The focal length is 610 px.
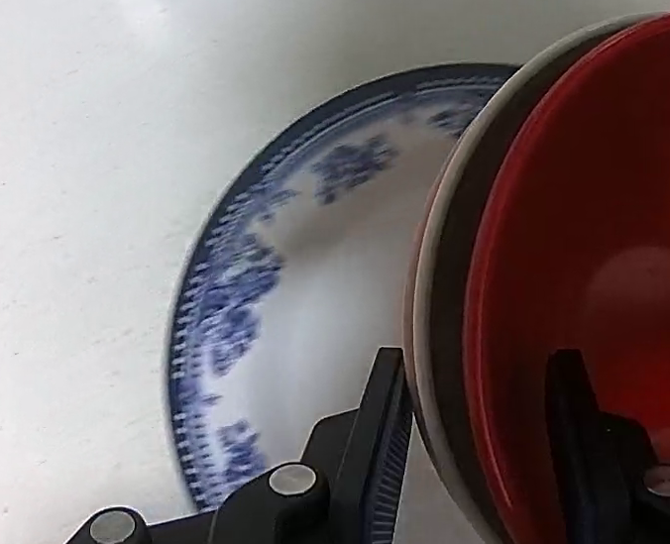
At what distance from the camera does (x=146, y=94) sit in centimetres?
22.9

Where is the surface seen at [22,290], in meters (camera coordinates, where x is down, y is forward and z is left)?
(0.010, 0.219, 0.125)

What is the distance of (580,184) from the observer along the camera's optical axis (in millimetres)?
126

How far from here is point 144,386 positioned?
212 millimetres

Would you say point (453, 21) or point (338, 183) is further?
point (453, 21)

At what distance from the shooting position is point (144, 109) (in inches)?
8.99

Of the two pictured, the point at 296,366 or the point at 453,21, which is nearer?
the point at 296,366

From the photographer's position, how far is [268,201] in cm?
19.6

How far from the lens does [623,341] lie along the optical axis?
140 millimetres

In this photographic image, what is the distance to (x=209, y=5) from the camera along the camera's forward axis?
9.26 inches

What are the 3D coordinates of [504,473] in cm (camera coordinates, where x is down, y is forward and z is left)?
(3.1, 8.7, -2.5)

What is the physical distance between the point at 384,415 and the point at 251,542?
3.5 centimetres

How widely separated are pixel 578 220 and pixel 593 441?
62 mm

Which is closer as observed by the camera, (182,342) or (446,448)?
(446,448)

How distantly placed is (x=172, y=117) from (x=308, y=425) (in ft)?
0.410

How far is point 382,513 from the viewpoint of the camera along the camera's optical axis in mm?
85

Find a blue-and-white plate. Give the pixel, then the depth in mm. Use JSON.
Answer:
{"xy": [299, 255], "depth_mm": 198}

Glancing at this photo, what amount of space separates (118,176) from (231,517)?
6.99 inches
